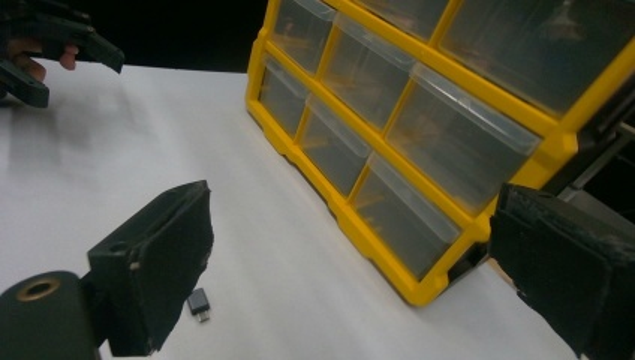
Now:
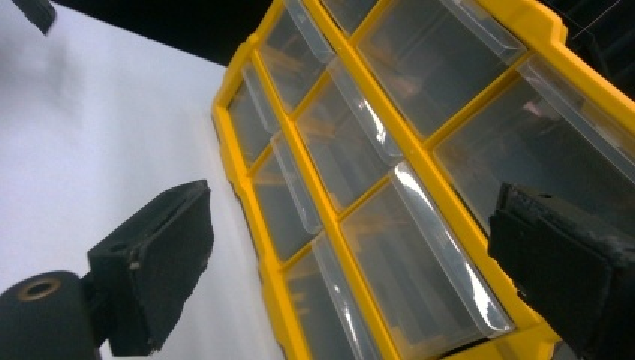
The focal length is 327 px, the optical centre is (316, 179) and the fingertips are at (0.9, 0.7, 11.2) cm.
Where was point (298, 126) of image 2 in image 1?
[324, 83]
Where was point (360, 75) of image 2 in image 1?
[362, 17]
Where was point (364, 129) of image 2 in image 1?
[379, 54]
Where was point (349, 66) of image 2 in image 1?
[351, 14]
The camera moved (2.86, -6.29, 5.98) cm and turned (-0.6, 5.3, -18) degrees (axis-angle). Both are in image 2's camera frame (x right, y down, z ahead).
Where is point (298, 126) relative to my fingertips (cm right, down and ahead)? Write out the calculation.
Match in image 1: (324, 83)
Lens distortion: small
Without the rotation = (324, 83) rotated by (0.6, -5.3, 18) degrees = (324, 82)
Parallax in y = 82 − 126 = -44 px
Pixels from centre = 82 − 179 = -97 px
Depth = (focal length × move down − pixels from centre × move ahead) / parallax = (327 × (-6.29) − (-97) × 5.98) / (-44) = (-2056.83 − (-580.06)) / (-44) = -1476.77 / (-44) = 33.6 cm
Right of the camera = (x − centre x) × depth / focal length = (298 − 316) × 33.6 / 327 = -1.8 cm
Down from the camera = (y − centre y) × depth / focal length = (126 − 179) × 33.6 / 327 = -5.4 cm
From the fingertips = (right, down, depth) − fingertips = (-1.8, -5.4, 33.6) − (0.9, 0.7, 11.2) = (-2.7, -6.1, 22.4) cm
Between the fingers? no
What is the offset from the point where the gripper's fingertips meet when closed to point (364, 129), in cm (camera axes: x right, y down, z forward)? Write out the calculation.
Match in image 1: (379, 54)
Lens distortion: small
Without the rotation = (379, 54) rotated by (0.6, -5.3, 18) degrees = (384, 73)
Parallax in y = 73 − 129 = -56 px
Pixels from centre = 73 − 179 = -106 px
Depth = (focal length × move down − pixels from centre × move ahead) / parallax = (327 × (-6.29) − (-106) × 5.98) / (-56) = (-2056.83 − (-633.88)) / (-56) = -1422.95 / (-56) = 25.4 cm
Right of the camera = (x − centre x) × depth / focal length = (364 − 316) × 25.4 / 327 = 3.7 cm
Down from the camera = (y − centre y) × depth / focal length = (129 − 179) × 25.4 / 327 = -3.9 cm
From the fingertips = (right, down, depth) − fingertips = (3.7, -3.9, 25.4) − (0.9, 0.7, 11.2) = (2.8, -4.6, 14.2) cm
Between the fingers? no
